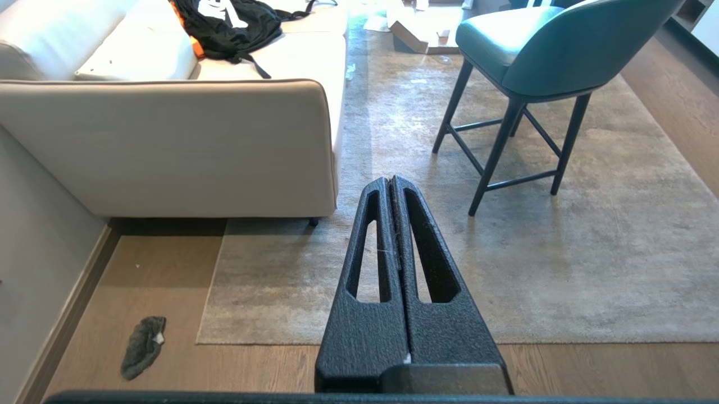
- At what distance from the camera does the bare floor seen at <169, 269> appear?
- ~1.28 metres
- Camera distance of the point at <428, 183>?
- ~1.50 metres
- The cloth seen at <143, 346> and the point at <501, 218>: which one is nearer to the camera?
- the cloth seen at <143, 346>
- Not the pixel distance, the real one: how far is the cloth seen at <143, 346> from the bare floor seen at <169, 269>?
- ~0.27 metres
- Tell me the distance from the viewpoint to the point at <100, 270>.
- ~1.26 metres
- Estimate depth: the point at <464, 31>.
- ~1.14 metres
